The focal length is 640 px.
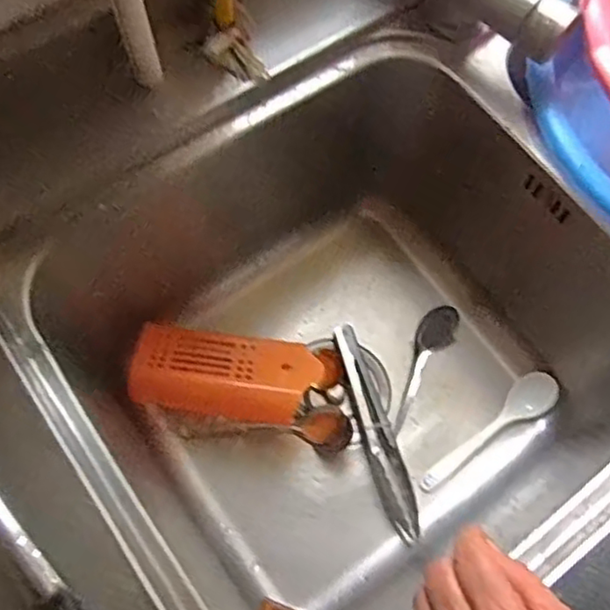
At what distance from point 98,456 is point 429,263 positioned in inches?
15.97

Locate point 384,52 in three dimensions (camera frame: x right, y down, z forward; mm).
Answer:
(67, -212, 541)

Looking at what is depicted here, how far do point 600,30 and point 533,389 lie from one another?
0.330 m

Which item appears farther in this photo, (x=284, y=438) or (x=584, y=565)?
(x=284, y=438)

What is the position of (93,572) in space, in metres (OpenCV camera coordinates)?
(-0.118, 0.149, 0.359)

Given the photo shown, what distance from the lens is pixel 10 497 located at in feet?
1.214

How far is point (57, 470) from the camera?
38.4cm

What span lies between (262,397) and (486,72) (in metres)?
0.340

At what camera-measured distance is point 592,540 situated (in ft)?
1.286

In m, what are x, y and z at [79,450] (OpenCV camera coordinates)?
(-0.140, 0.090, 0.400)

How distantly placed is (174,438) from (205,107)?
0.306 meters

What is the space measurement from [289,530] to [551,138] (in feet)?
1.339

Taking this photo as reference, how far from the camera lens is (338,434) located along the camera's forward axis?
61.7 cm

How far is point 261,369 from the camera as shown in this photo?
1.956ft

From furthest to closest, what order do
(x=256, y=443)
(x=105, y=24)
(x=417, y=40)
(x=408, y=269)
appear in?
(x=408, y=269)
(x=256, y=443)
(x=417, y=40)
(x=105, y=24)

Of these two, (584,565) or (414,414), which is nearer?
(584,565)

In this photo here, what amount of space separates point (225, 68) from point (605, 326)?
431 millimetres

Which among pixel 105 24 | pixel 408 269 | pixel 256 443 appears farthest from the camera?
pixel 408 269

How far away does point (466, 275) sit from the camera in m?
0.676

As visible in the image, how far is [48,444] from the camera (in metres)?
0.391

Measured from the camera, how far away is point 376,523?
0.604 m

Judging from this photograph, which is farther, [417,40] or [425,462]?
[425,462]

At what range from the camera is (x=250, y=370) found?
1.949 ft
